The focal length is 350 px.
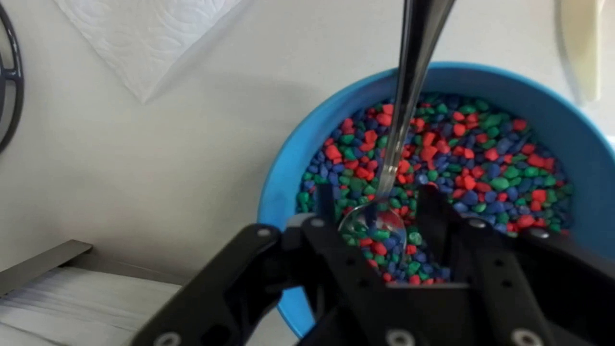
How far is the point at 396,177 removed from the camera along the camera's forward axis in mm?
208

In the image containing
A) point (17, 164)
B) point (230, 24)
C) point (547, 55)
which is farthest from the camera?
point (17, 164)

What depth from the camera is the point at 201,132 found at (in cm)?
25.2

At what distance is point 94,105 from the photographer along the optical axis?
263 mm

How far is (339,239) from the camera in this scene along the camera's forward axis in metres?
0.11

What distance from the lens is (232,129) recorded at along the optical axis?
247mm

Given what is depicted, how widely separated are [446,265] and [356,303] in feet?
0.25

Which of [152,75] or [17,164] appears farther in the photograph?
[17,164]

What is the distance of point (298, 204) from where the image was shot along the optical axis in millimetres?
207

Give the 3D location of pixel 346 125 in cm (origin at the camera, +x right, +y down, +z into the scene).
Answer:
(2.0, -2.6, 19.0)

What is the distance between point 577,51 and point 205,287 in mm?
228

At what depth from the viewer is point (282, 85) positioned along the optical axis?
0.23 metres

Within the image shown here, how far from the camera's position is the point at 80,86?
10.28 inches

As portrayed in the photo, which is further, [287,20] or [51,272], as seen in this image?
[51,272]

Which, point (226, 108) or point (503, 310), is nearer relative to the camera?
point (503, 310)

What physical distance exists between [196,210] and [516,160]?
21.2 cm

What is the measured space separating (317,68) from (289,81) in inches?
0.79

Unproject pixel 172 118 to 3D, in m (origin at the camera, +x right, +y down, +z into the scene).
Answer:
(-0.099, -0.040, 0.253)

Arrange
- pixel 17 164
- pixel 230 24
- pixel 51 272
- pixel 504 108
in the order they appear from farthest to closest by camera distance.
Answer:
pixel 17 164 > pixel 51 272 > pixel 230 24 > pixel 504 108

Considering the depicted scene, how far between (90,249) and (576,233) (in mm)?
335

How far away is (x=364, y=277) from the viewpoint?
0.297 ft

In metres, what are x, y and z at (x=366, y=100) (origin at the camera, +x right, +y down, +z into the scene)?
(0.029, -0.038, 0.179)

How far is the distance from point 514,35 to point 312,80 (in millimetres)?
122
